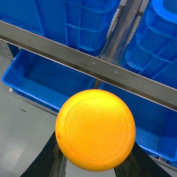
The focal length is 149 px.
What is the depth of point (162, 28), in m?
0.210
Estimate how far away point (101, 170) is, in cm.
6.4
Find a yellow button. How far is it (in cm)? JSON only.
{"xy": [95, 129], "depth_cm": 6.9}
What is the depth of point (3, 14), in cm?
35.8
